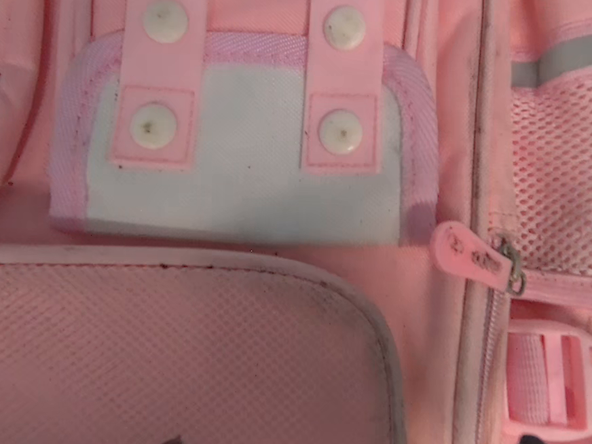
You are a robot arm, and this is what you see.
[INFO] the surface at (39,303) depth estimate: 12.3 cm
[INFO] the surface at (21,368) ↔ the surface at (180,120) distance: 6.9 cm
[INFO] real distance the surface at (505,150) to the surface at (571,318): 5.0 cm
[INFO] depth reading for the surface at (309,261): 12.6 cm
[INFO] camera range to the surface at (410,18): 13.0 cm
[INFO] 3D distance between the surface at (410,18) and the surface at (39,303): 12.2 cm
